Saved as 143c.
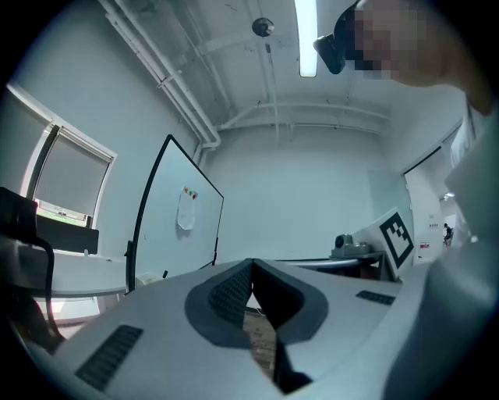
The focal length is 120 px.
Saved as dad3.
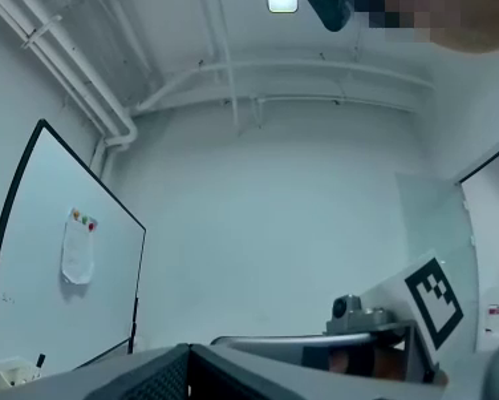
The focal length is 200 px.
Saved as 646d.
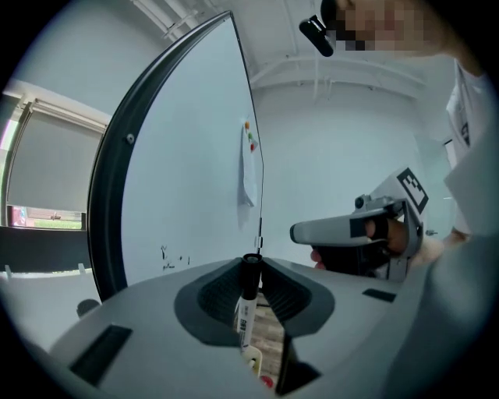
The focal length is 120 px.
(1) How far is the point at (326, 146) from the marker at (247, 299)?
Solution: 1.76 meters
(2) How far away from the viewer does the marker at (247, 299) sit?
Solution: 0.10 meters
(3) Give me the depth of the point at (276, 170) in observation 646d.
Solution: 1.51 meters
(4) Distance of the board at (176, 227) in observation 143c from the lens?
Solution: 0.68 meters
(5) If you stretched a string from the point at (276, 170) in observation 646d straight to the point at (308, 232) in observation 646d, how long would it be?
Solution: 1.49 meters
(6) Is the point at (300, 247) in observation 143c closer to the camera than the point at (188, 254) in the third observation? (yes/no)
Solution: no
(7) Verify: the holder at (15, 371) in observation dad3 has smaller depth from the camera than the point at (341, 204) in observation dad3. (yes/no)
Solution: yes
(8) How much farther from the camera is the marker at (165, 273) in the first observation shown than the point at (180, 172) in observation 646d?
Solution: 0.35 meters
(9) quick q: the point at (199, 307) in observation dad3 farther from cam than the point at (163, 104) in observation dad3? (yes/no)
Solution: no
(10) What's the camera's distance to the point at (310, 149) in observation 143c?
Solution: 1.93 meters
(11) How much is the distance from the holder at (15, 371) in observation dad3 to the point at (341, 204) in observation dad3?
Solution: 2.31 meters
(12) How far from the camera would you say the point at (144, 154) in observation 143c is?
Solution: 1.13 meters
